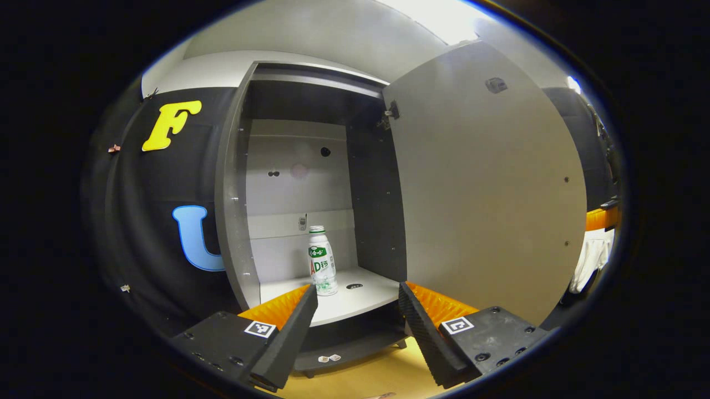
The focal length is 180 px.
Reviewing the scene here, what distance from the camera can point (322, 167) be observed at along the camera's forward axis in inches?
23.98

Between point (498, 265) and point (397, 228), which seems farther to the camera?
point (397, 228)

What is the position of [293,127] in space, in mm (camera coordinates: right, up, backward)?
(-215, 300, -566)

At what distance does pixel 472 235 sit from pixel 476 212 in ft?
0.151

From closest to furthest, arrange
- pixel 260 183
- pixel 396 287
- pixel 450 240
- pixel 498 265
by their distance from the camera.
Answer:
pixel 498 265 < pixel 450 240 < pixel 396 287 < pixel 260 183

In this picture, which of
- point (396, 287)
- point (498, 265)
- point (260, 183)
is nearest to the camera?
point (498, 265)

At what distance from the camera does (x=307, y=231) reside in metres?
0.568

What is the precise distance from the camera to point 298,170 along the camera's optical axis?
56.9cm

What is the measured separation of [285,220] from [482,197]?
530 mm

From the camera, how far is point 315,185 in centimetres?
59.3

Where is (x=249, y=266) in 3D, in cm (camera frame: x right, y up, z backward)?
(-25.5, -18.3, -35.7)

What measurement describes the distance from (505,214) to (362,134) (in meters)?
0.480

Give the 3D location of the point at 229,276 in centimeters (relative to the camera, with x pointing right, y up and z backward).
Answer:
(-18.8, -12.9, -19.8)

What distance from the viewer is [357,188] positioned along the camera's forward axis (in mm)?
600

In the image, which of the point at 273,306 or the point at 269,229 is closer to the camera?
the point at 273,306

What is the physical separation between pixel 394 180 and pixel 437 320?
38.0cm

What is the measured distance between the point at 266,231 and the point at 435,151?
0.524 metres

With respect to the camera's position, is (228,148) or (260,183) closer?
(228,148)

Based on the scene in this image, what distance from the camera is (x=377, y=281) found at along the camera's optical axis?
476mm

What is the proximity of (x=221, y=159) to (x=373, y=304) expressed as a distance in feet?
1.439

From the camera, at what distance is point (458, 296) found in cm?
26.1

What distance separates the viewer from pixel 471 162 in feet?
0.817

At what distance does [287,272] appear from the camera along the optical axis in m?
0.523
